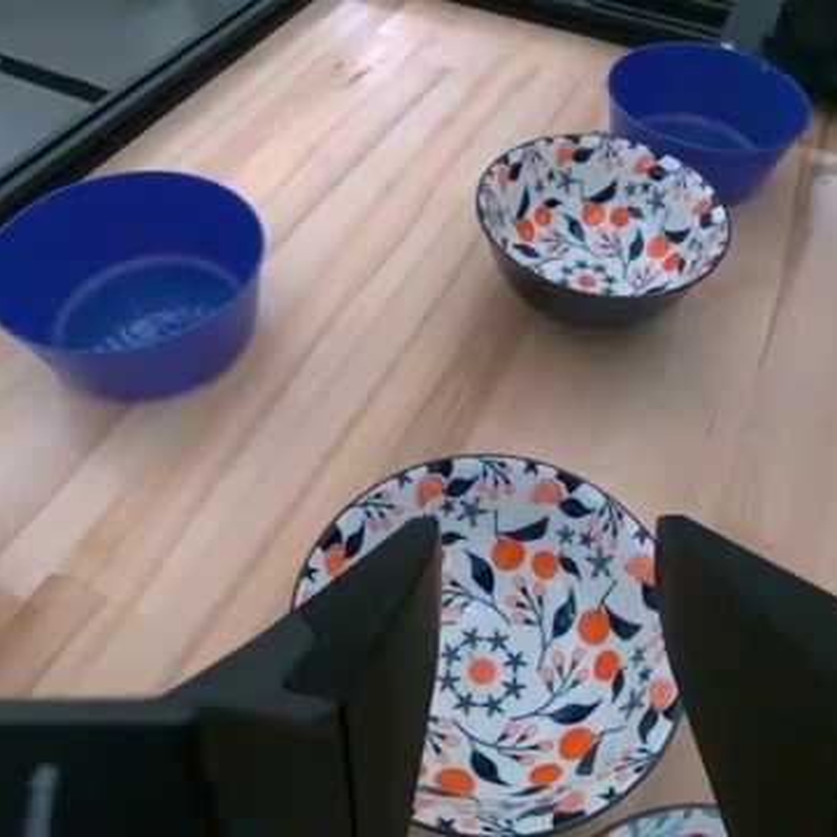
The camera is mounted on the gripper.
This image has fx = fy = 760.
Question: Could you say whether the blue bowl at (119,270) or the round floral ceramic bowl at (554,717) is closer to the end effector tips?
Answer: round floral ceramic bowl

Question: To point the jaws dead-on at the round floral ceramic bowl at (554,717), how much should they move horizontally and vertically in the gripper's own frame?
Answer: right by 1.3 centimetres, down by 12.2 centimetres

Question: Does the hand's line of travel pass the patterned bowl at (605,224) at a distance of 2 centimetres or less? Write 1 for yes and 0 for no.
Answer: 0

